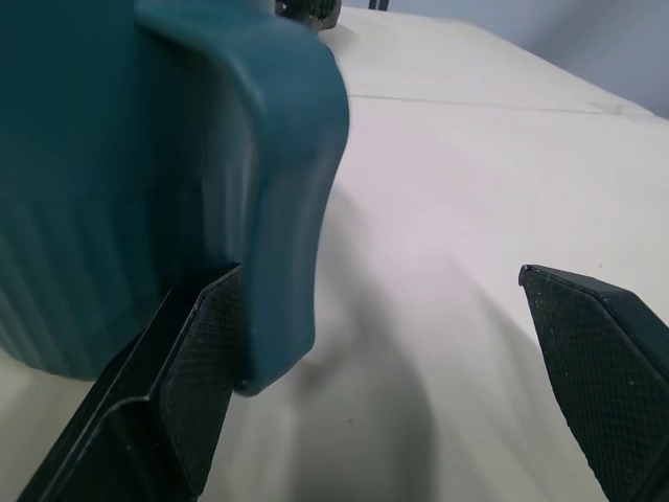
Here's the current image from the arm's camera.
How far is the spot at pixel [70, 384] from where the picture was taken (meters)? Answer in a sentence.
The spot at pixel [70, 384] lies at roughly 0.097 m from the camera.

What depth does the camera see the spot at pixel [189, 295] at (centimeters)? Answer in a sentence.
The distance between the lens and the spot at pixel [189, 295] is 7.0 cm.

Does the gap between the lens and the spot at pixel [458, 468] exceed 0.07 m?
yep

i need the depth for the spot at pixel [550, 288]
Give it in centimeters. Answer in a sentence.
The estimated depth of the spot at pixel [550, 288] from the camera is 8.9 cm.

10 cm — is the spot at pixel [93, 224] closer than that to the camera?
yep

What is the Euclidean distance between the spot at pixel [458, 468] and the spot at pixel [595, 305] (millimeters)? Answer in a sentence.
distance from the spot at pixel [458, 468] to the spot at pixel [595, 305] is roughly 53 mm

